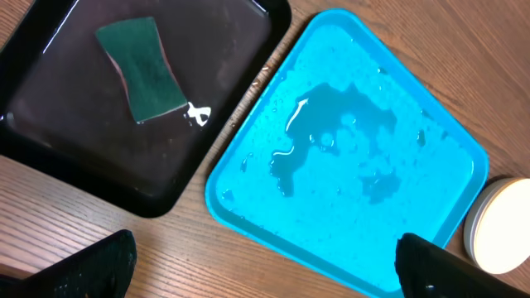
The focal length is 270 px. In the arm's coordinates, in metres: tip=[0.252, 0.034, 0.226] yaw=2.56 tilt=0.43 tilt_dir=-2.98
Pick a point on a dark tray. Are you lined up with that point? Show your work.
Dark tray: pixel (72, 135)
Where the gripper would land: (201, 145)
Offset right in the picture ≈ -0.128 m
Offset up in the picture ≈ 0.015 m
Picture right, in the arm's axes = (cos(yaw), sin(yaw)) = (cos(2.56), sin(2.56)) = (-0.836, 0.549)
Picture up, in the arm's axes = (-sin(yaw), cos(yaw)) = (-0.549, -0.836)
Move = offset right * picture right + offset up * picture up = -0.128 * (-0.836, 0.549) + 0.015 * (-0.549, -0.836) = (0.099, -0.083) m
New position = tip + move = (0.252, 0.034) + (0.099, -0.083) = (0.351, -0.049) m
Length of the move = sqrt(0.099^2 + (-0.083)^2) = 0.129 m
Lined up (within 0.02 m)? 0.129 >= 0.02, so no
